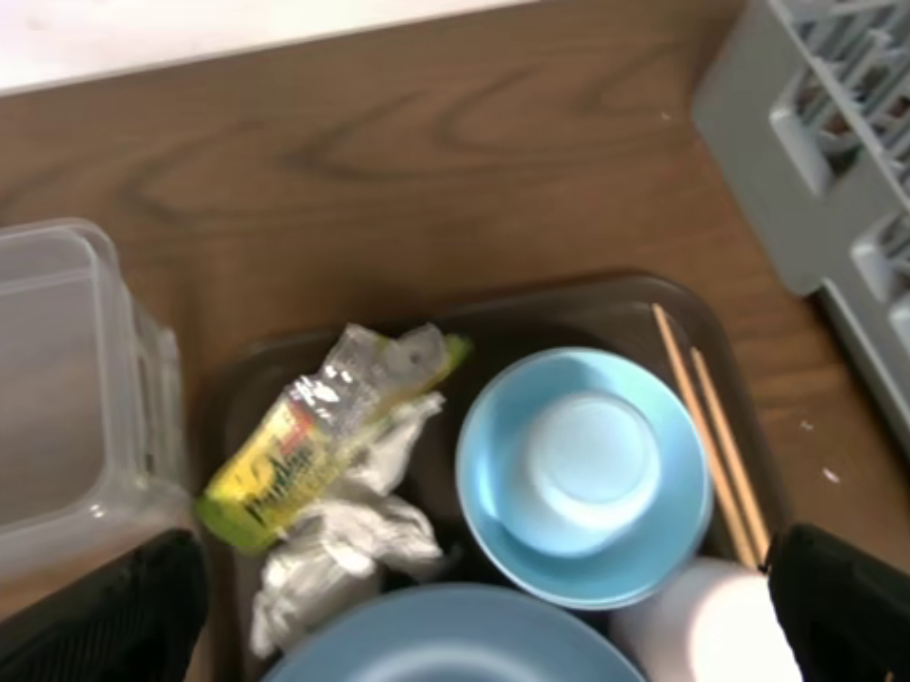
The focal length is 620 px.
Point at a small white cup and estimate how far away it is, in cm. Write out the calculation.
Pixel: (582, 480)
Edge pixels: (524, 447), (647, 508)
Span in pixels = √((647 − 524)² + (508 − 447)²) = 137 px
Physical span ≈ 5.4 cm
Distance from the camera = focal length × physical span ÷ span in pixels = 620 × 5.4 ÷ 137 = 24.4 cm
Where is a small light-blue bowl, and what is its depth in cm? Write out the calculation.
Pixel: (603, 580)
Edge pixels: (493, 380), (672, 573)
Span in pixels = √((672 − 493)² + (573 − 380)²) = 263 px
Physical span ≈ 11.8 cm
Distance from the camera = focal length × physical span ÷ span in pixels = 620 × 11.8 ÷ 263 = 27.8 cm
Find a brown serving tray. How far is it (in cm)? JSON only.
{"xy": [596, 313], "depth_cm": 37.0}
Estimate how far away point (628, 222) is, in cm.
39.9
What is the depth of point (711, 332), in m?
0.370
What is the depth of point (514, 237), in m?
0.389
